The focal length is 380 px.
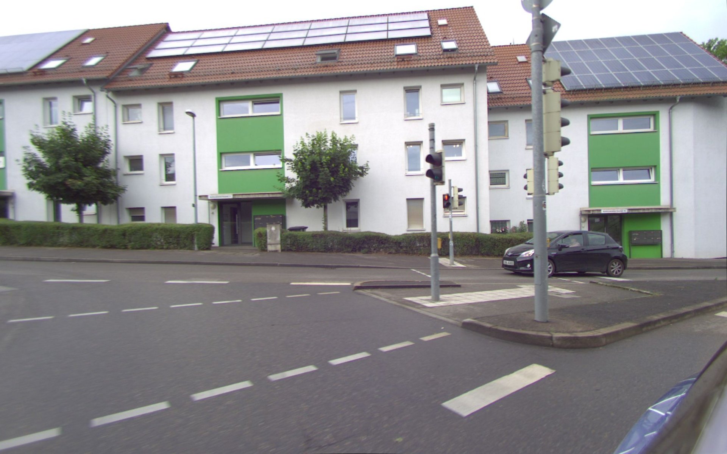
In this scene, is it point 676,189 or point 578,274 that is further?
point 676,189

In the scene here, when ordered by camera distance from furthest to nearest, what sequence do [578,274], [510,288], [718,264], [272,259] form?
[718,264]
[272,259]
[578,274]
[510,288]

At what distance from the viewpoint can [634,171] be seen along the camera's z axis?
75.5ft

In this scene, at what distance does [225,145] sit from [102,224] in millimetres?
8239

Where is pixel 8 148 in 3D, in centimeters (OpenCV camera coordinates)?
(-1993, -404, 2138)

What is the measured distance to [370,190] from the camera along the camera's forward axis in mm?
19138

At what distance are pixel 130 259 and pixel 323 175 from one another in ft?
26.4

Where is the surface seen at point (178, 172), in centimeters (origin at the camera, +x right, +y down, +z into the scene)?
(-968, -260, 2024)

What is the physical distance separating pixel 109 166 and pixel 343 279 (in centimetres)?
1783

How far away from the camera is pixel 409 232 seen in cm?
1752

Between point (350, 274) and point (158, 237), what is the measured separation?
10.4 metres

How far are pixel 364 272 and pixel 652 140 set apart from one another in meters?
18.9

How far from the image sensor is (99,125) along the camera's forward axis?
20766mm

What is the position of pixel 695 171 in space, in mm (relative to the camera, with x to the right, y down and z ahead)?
(18037, -2640, 20115)

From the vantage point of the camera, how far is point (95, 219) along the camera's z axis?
20843mm

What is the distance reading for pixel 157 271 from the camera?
11.1m

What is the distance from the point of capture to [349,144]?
1749cm

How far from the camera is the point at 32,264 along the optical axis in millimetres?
12682

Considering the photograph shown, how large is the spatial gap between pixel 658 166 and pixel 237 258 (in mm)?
22323

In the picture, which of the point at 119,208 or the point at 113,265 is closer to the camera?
the point at 113,265

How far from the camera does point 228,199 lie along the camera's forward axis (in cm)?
1962

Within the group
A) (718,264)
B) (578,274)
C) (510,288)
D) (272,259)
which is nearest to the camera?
(510,288)

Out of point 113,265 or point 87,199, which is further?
point 87,199
